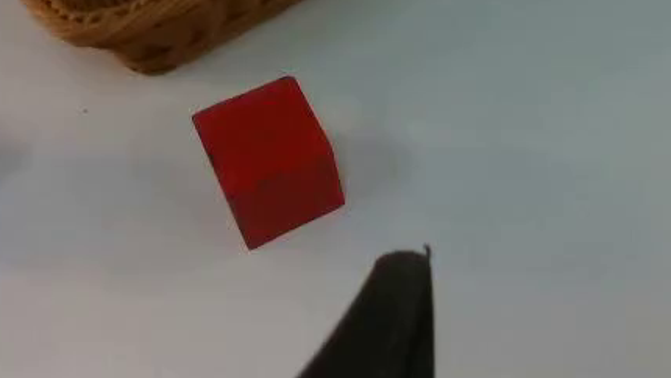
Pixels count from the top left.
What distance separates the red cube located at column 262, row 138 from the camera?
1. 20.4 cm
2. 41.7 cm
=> 2
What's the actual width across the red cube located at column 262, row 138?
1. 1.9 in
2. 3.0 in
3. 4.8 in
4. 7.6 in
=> 1
